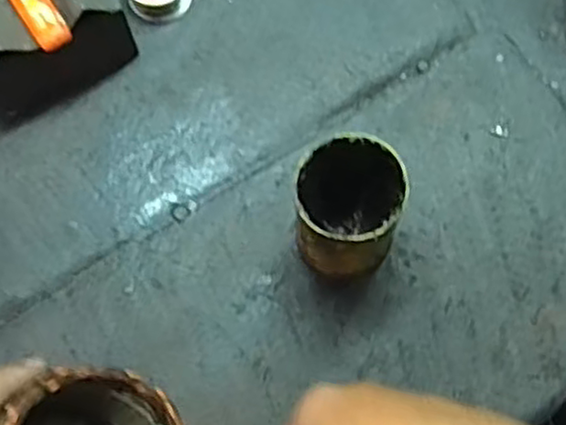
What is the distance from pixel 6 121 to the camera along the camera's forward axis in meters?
0.595

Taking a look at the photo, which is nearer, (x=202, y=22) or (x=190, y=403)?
(x=190, y=403)

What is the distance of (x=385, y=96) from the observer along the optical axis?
0.595 meters

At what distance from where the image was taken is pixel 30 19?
527mm

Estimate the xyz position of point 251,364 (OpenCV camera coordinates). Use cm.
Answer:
(-2.2, 11.4, 53.3)

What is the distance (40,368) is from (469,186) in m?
0.348

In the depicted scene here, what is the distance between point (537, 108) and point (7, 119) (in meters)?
0.442

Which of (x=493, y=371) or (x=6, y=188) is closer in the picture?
(x=493, y=371)

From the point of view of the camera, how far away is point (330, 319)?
1.773ft

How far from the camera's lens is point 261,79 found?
1.972ft

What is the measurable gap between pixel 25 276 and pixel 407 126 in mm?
327

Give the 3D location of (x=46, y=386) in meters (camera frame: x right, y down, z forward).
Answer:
(-0.126, 0.093, 0.390)

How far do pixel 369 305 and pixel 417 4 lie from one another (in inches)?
10.92

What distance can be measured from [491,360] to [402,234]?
11.9 cm

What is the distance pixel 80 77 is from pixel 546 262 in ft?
1.351

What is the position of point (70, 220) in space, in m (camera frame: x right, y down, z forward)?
(-0.166, 0.006, 0.569)

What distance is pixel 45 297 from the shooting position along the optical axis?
0.554 meters

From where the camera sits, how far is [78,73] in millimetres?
600

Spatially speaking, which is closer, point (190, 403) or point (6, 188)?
point (190, 403)

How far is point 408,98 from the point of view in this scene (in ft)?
1.947

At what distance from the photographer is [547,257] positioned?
0.541m
